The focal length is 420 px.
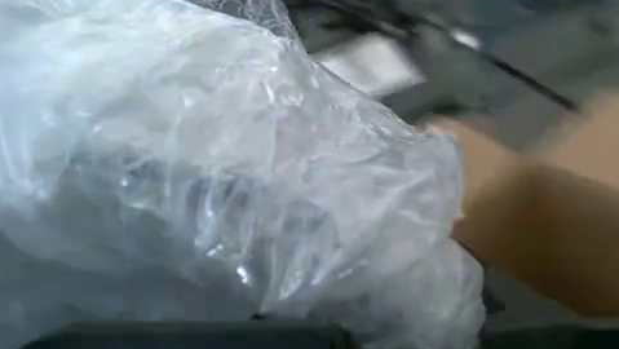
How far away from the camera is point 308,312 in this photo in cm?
6.1

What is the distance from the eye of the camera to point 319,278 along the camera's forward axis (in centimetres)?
6.3

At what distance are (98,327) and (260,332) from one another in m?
0.013

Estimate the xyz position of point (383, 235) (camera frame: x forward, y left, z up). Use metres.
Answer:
(0.065, -0.012, -0.010)

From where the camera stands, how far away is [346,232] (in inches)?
2.50

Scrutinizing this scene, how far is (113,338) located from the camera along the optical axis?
0.116 ft

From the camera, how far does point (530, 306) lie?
58mm

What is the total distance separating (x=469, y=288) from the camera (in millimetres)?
64

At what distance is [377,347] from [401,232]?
0.058 feet

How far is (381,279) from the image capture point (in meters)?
0.063

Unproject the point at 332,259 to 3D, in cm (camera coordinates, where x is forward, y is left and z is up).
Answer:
(6.2, -0.4, -1.2)

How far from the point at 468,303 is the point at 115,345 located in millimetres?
47

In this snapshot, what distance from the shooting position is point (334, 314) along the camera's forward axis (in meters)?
0.061

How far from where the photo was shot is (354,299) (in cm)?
6.2

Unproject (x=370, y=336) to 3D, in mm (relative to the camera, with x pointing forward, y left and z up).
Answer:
(63, -9, -24)
